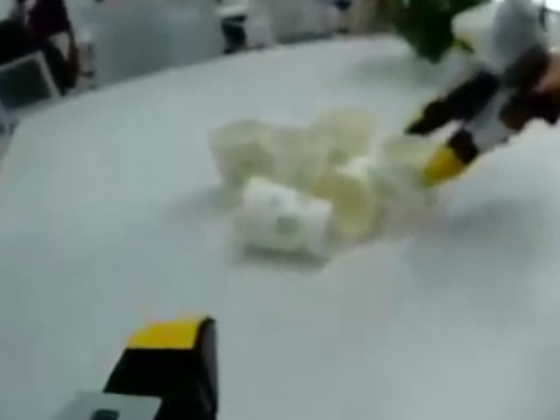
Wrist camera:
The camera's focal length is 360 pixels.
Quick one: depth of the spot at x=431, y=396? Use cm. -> 22.0 centimeters
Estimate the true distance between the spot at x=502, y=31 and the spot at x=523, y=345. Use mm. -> 270 millimeters
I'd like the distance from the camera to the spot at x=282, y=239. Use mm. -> 334 millimeters
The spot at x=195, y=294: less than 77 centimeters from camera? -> yes
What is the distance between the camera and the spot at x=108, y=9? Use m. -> 0.922 meters
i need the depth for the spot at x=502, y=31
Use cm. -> 23.6 centimeters
